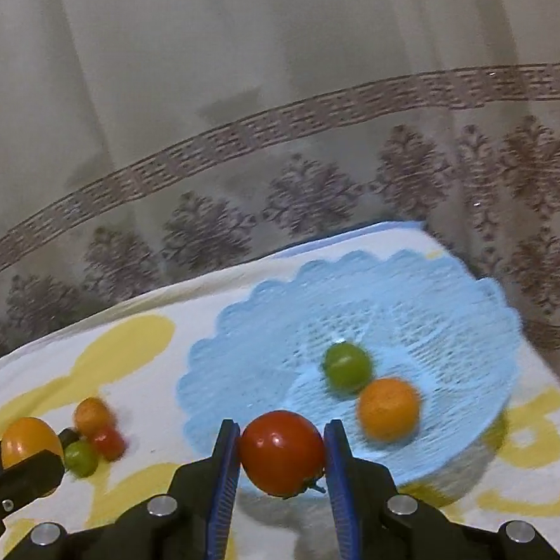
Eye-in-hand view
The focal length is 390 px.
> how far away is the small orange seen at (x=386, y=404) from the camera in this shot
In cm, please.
21 cm.
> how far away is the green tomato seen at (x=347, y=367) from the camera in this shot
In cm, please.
25 cm.
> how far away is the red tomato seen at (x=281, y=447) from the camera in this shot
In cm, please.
11 cm.
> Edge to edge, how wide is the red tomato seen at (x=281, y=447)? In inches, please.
1 in.
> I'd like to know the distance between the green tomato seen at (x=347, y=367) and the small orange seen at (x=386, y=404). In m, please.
0.05 m.
